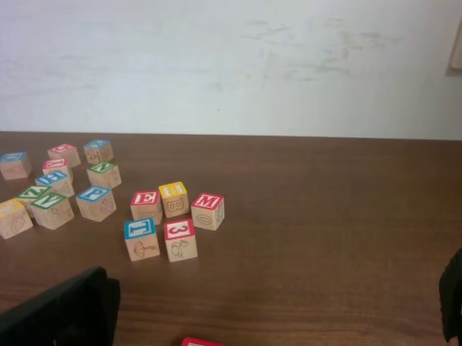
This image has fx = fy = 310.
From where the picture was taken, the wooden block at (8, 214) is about 35.2 centimetres away.
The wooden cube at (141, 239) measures 3.1 centimetres across.
